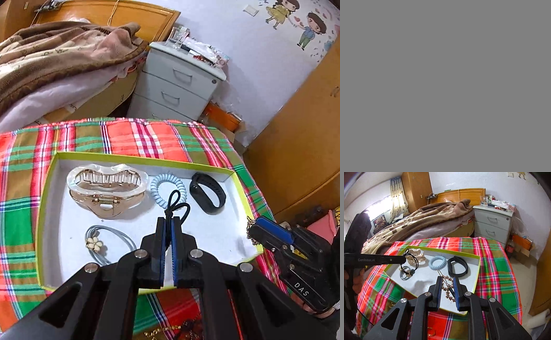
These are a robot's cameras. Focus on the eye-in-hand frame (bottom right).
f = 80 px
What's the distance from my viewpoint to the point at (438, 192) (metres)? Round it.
It's roughly 1.40 m from the lens.
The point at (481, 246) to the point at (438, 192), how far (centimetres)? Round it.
Roughly 195 cm in a straight line.
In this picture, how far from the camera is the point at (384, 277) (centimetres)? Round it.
About 23 cm.
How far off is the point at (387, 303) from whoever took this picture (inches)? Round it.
Estimated at 6 in.
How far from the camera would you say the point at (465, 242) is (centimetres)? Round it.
The point at (465, 242) sits about 30 cm away.
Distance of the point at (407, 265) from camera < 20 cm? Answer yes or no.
No.
